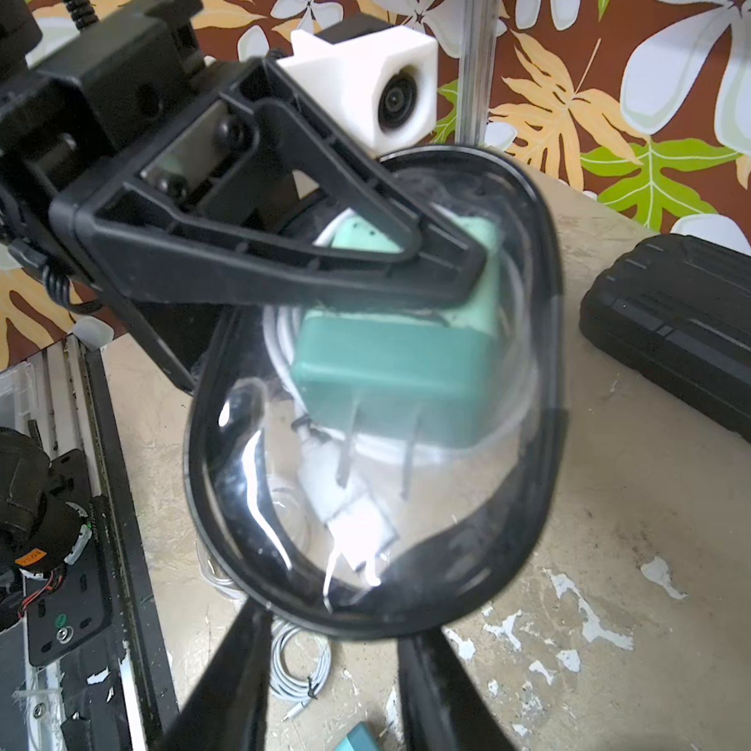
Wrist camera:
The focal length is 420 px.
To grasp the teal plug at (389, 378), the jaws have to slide right.
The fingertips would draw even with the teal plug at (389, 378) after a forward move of 1 cm.
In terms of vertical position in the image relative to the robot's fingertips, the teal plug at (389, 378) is further up.
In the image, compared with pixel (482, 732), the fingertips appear higher.
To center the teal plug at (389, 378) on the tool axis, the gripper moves 1 cm to the right and 5 cm up.
